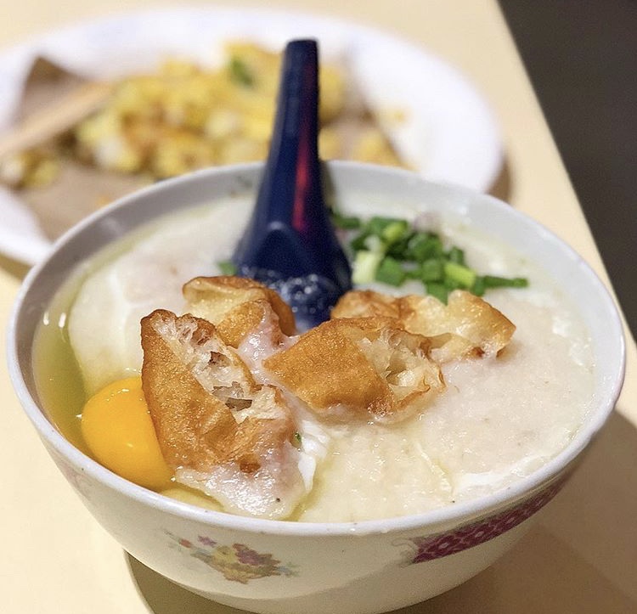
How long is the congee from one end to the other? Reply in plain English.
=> I make the congee about 144 millimeters.
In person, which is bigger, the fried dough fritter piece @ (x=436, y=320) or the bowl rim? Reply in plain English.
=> The bowl rim.
